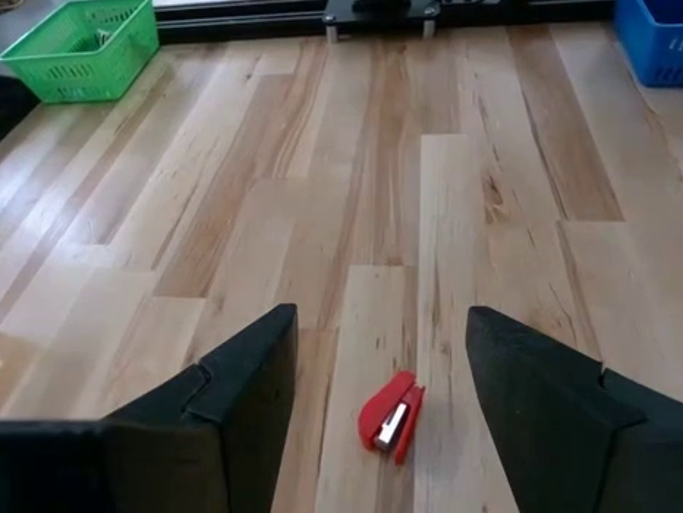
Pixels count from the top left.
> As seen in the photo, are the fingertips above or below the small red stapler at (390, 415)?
above
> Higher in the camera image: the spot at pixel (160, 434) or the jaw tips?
the jaw tips
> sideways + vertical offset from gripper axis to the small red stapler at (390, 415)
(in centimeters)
right 1.2 centimeters and down 9.2 centimeters
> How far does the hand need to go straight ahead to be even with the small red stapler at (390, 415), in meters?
0.088 meters
